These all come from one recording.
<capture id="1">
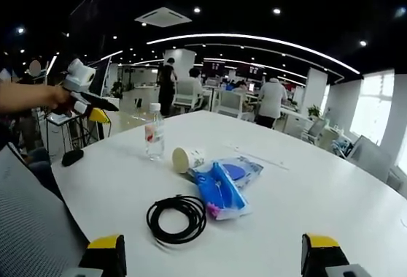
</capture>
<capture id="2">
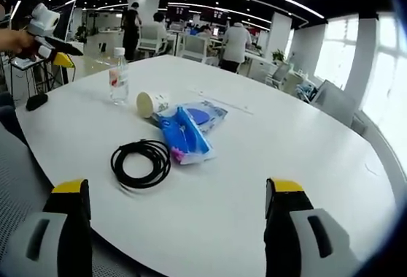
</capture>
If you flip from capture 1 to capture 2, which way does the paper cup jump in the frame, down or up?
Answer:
up
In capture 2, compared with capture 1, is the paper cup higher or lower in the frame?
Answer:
higher
